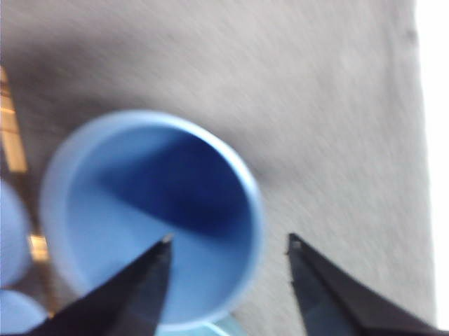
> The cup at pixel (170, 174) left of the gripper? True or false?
True
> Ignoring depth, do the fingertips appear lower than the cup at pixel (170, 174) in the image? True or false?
True.
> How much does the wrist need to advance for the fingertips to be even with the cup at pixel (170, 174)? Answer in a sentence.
The along-axis distance from the fingertips to the cup at pixel (170, 174) works out to 10.5 centimeters.
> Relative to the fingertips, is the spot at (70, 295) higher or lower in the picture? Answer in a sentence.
In the picture, the spot at (70, 295) appears lower than the fingertips.
